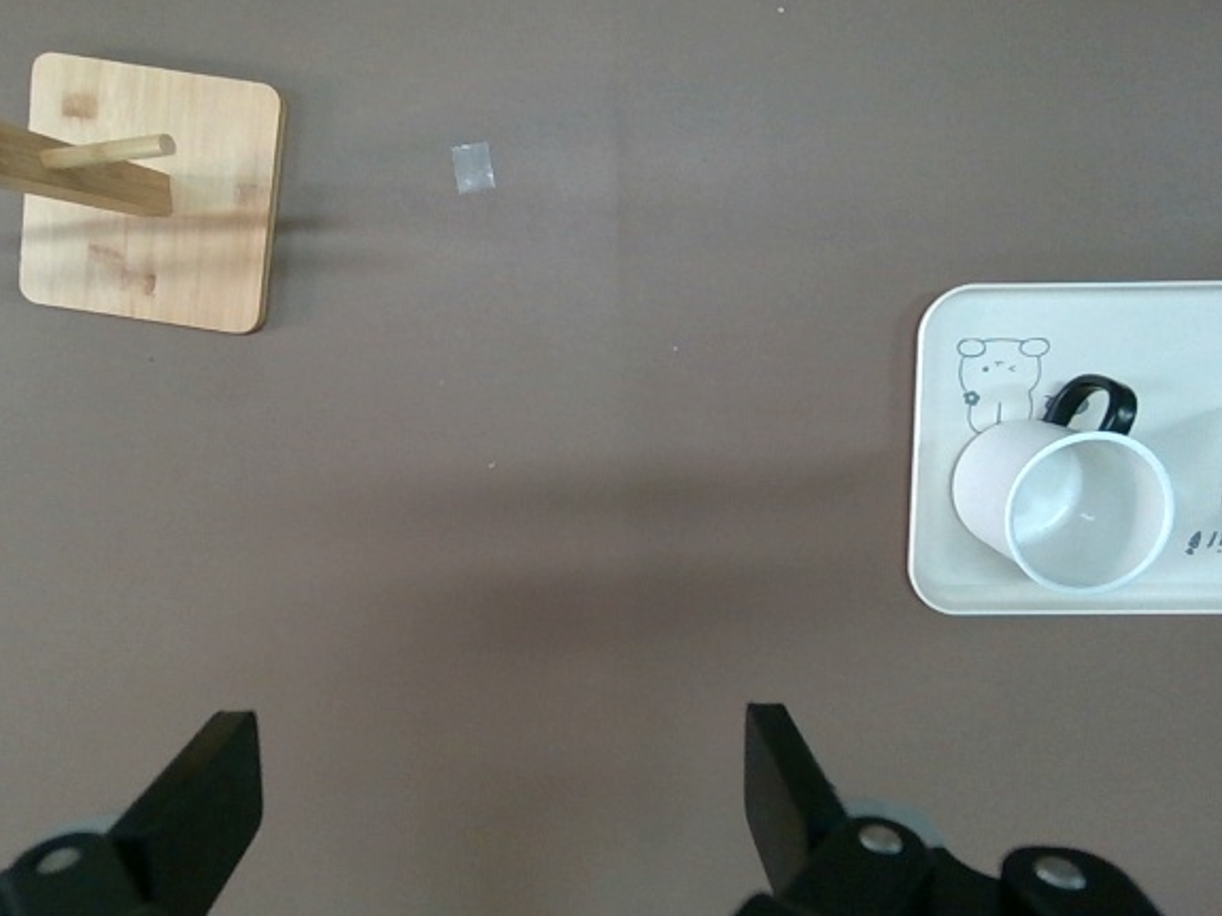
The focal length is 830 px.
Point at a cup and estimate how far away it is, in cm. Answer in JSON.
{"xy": [1070, 502], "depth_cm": 54.5}
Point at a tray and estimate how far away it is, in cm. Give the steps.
Location: (1159, 336)
Opposite edges: (1070, 285), (1070, 613)
Apparent size = 613 − 285 = 328 px
Real size ≈ 21.9 cm
Depth = focal length × real size / apparent size = 830 × 21.9 / 328 = 55.4 cm
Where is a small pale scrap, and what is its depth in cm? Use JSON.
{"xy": [474, 173], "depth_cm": 52.9}
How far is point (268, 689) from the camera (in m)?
0.58
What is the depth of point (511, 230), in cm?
53.3
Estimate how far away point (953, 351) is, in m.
0.53
